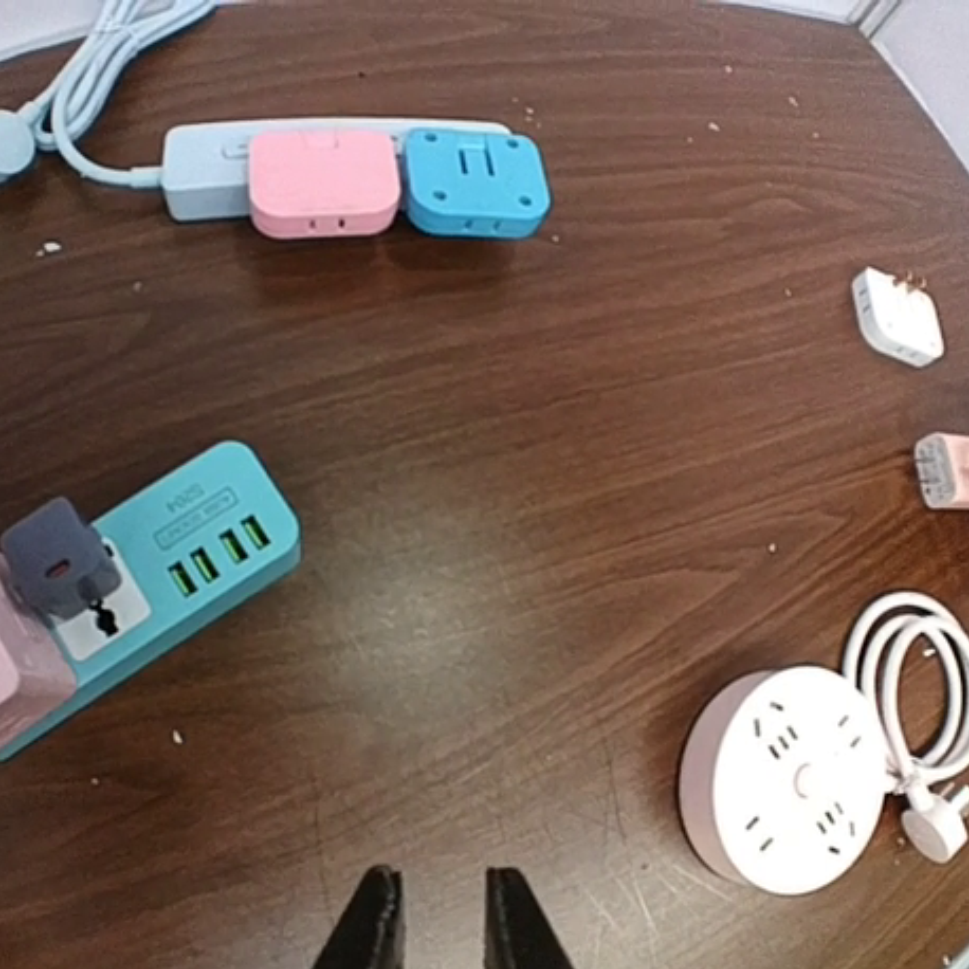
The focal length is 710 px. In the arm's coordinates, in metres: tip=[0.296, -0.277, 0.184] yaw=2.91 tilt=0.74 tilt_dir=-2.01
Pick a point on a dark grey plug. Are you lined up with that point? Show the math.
Dark grey plug: pixel (64, 570)
Spot straight below the gripper: (358, 801)
Gap right in the picture ≈ -0.100 m
Gap up in the picture ≈ 0.070 m
Picture right, in the arm's axes = (cos(yaw), sin(yaw)) = (cos(2.91), sin(2.91)) = (-0.973, 0.230)
Picture up, in the arm's axes = (-sin(yaw), cos(yaw)) = (-0.230, -0.973)
Move = gap right × picture right + gap up × picture up = -0.100 × (-0.973, 0.230) + 0.070 × (-0.230, -0.973) = (0.081, -0.091) m
Goal = tip + move = (0.296, -0.277) + (0.081, -0.091) = (0.377, -0.368) m
Distance to move = √(0.081² + (-0.091)²) = 0.122 m
Lined up (within 0.02 m)? 0.122 ≥ 0.02, so no
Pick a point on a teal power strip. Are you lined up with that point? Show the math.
Teal power strip: pixel (210, 534)
Spot straight below the gripper: (358, 801)
Gap right in the picture ≈ -0.058 m
Gap up in the picture ≈ 0.094 m
Picture right, in the arm's axes = (cos(yaw), sin(yaw)) = (cos(2.91), sin(2.91)) = (-0.973, 0.230)
Picture up, in the arm's axes = (-sin(yaw), cos(yaw)) = (-0.230, -0.973)
Move = gap right × picture right + gap up × picture up = -0.058 × (-0.973, 0.230) + 0.094 × (-0.230, -0.973) = (0.035, -0.105) m
Goal = tip + move = (0.296, -0.277) + (0.035, -0.105) = (0.331, -0.382) m
Distance to move = √(0.035² + (-0.105)²) = 0.111 m
Lined up (within 0.02 m)? 0.111 ≥ 0.02, so no
